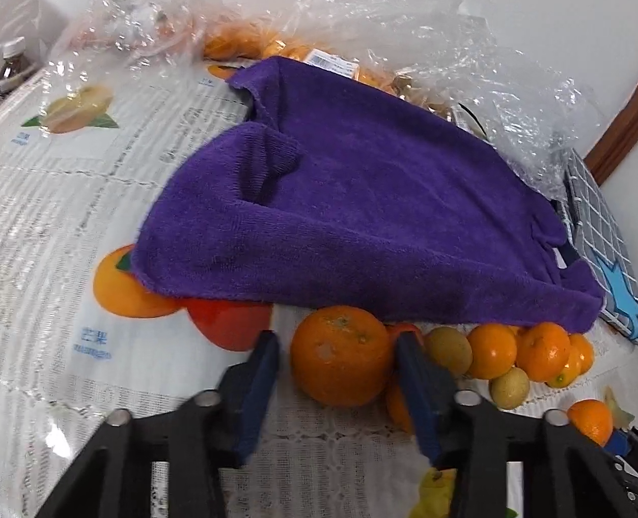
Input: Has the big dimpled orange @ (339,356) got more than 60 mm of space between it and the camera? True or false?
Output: True.
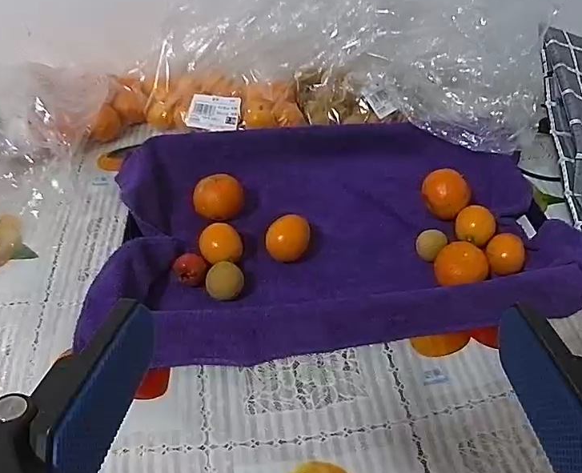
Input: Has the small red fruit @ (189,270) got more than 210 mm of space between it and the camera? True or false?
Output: True.
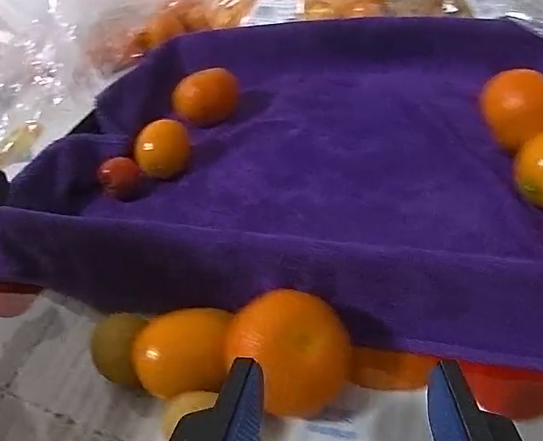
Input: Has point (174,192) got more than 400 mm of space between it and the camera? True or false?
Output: False.
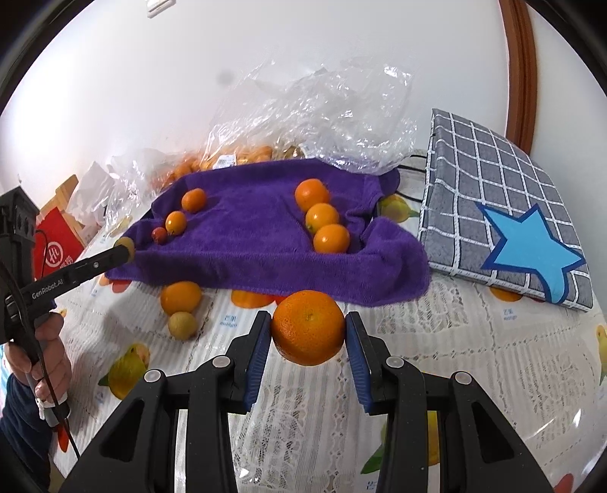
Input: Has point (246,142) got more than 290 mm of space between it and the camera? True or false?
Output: True.
